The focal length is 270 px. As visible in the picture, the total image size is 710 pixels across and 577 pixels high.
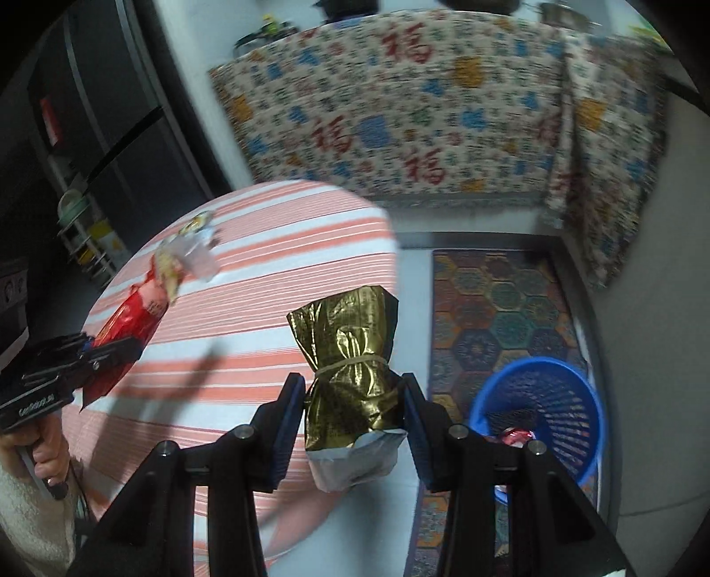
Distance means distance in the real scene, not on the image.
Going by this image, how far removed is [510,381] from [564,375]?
0.352 ft

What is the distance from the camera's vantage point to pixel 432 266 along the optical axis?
0.91 m

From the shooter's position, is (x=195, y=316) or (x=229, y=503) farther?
(x=195, y=316)

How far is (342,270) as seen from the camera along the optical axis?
0.30 meters

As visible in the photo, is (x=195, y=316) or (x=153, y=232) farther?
(x=153, y=232)

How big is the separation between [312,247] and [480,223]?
0.69 m

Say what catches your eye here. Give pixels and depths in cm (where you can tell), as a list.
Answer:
- blue mesh basket (559,400)
- patterned cloth (422,111): 54.0 cm
- patterned rug (502,311): 73.1 cm
- crumpled gold foil bag (351,355): 11.6 cm
- dark cabinet (111,111)

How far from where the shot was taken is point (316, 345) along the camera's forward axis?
0.411 feet

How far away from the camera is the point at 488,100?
46.4 cm

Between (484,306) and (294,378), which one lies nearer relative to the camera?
(294,378)

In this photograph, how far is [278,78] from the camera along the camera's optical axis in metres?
0.51

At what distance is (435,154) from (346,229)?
478mm

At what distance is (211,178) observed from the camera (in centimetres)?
74.5

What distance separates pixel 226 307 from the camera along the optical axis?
0.31 meters

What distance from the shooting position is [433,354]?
707 mm

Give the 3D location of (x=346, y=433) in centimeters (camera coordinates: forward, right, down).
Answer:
(9.6, -0.1, 4.8)

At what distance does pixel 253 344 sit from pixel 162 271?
205 mm

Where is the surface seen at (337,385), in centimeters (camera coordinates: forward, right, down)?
(10.7, -0.5, 3.2)
